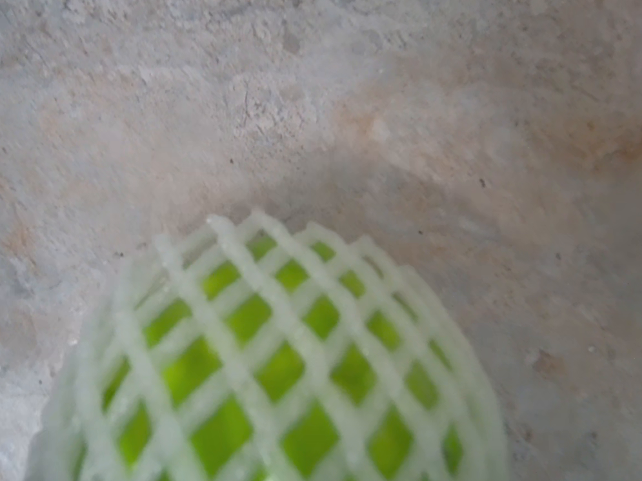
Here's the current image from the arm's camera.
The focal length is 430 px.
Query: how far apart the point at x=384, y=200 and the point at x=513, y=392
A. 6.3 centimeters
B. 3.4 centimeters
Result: A
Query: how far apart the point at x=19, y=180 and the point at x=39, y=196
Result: 0.8 centimeters
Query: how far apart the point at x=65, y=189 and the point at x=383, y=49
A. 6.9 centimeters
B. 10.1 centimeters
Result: B
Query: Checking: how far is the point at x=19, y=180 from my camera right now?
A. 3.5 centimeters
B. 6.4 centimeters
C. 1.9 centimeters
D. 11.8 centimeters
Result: D
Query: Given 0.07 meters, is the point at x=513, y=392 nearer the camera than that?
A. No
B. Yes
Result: A
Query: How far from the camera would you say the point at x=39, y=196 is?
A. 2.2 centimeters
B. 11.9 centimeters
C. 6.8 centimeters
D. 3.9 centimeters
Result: B
